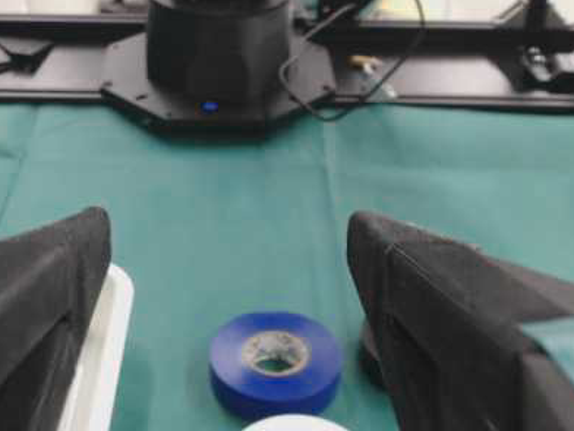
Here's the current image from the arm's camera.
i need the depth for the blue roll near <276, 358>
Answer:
54.1 centimetres
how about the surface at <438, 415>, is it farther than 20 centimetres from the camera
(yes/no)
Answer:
no
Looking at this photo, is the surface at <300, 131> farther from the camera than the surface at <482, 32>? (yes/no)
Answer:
no
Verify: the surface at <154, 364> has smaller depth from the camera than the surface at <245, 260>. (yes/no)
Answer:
yes
